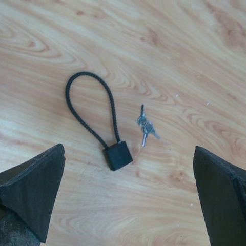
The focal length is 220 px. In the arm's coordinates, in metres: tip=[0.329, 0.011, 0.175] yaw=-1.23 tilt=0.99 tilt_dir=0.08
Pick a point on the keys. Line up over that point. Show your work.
Keys: pixel (145, 125)
Spot straight below the gripper: (83, 143)
Error right in the image ≈ 0.092 m
Error up in the image ≈ 0.027 m
Image right, in the arm's axes = (cos(yaw), sin(yaw)) = (cos(-1.23), sin(-1.23)) = (0.334, -0.942)
Image up, in the arm's axes = (-sin(yaw), cos(yaw)) = (0.942, 0.334)
Move = error right · image right + error up · image up = 0.092 · (0.334, -0.942) + 0.027 · (0.942, 0.334) = (0.056, -0.078) m
Target = tip + move = (0.329, 0.011) + (0.056, -0.078) = (0.385, -0.067) m
Length of the move = √(0.056² + (-0.078)²) = 0.096 m
Lined up to begin with (within 0.02 m)? 0.096 ≥ 0.02, so no
